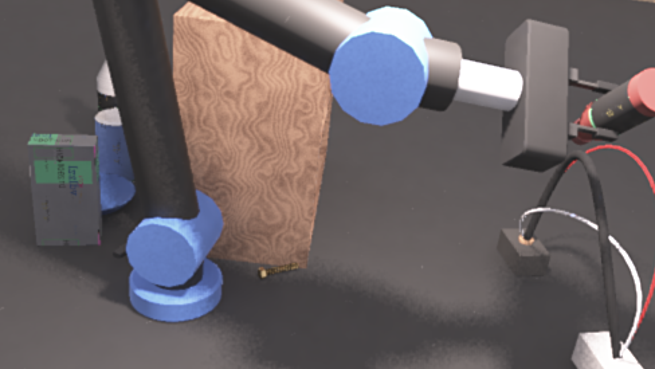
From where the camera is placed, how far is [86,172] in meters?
1.06

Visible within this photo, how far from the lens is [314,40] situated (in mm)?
719

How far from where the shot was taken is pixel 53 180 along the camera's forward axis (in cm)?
105.9

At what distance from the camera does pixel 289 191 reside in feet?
3.47

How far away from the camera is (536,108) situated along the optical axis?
2.395 ft

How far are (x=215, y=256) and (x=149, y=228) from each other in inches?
8.22

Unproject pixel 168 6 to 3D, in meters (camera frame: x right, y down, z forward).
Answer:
(-0.510, -0.575, 2.365)

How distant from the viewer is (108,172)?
127.0 centimetres

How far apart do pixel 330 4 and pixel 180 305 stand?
458 millimetres

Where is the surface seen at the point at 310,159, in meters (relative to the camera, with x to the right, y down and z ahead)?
(-0.024, -0.036, 1.032)

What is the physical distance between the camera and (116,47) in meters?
0.84

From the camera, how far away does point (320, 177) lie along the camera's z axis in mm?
1369

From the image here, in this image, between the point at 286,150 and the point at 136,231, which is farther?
the point at 286,150

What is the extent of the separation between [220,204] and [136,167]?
190 mm

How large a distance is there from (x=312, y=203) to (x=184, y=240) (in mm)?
216
